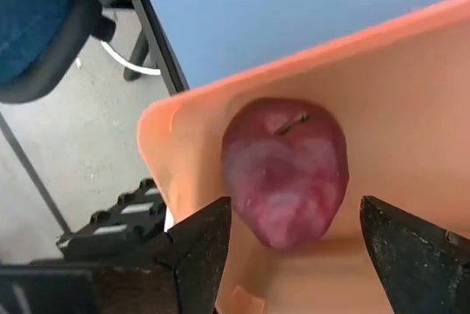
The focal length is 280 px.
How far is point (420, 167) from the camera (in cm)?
15.8
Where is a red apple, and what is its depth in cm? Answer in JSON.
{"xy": [284, 175], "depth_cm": 13.7}
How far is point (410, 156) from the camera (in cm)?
15.7
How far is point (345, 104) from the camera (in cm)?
15.7
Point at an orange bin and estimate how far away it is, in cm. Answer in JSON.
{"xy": [423, 114], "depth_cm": 14.7}
